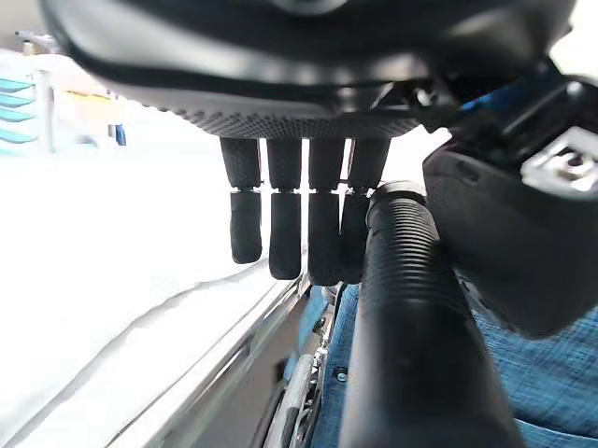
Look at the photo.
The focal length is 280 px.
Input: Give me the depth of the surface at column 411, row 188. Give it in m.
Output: The surface at column 411, row 188 sits about 0.102 m away.
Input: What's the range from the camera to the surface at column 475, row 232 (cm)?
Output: The surface at column 475, row 232 sits about 6.6 cm away.
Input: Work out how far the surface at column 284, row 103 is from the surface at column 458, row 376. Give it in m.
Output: The distance is about 0.062 m.
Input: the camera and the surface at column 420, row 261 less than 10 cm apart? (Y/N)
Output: Y
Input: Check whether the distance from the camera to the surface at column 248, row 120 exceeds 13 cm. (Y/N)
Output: N
